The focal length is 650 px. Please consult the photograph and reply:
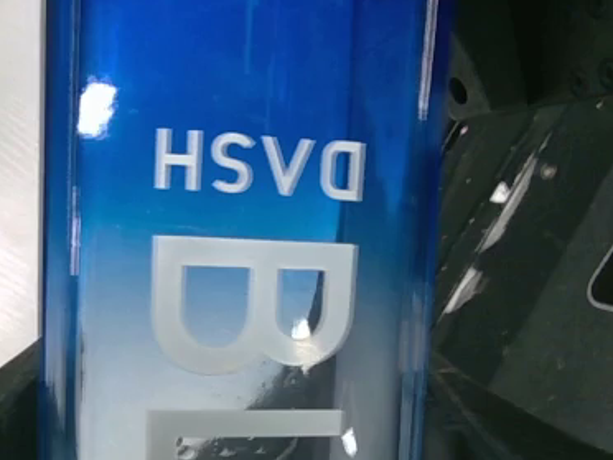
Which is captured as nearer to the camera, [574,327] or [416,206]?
[416,206]

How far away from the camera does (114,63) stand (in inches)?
3.52

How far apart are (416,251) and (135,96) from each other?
0.157 ft

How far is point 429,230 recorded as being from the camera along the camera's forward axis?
10.3 centimetres

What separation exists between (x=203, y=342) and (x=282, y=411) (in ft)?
0.054

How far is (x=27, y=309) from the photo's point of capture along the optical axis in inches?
15.42

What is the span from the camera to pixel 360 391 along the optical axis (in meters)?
0.101

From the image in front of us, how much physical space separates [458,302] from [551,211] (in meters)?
0.104

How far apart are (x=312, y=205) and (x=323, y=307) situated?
0.051ft

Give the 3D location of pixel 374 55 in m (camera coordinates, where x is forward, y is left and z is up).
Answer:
(0.097, -0.010, 0.026)

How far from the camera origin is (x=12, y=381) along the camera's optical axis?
10.3cm

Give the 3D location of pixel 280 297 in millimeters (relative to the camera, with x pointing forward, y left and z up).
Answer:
(96, 4, -10)

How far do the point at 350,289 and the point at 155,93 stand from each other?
0.132 ft

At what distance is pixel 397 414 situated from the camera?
0.103 metres

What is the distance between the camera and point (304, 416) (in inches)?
3.87

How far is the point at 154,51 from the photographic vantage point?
0.090m

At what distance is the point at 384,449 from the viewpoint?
0.334 ft

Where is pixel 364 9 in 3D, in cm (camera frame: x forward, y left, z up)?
(9.7, -0.8, 3.2)

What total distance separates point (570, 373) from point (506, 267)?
0.330 feet

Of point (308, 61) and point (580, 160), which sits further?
point (580, 160)

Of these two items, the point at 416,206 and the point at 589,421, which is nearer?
the point at 416,206
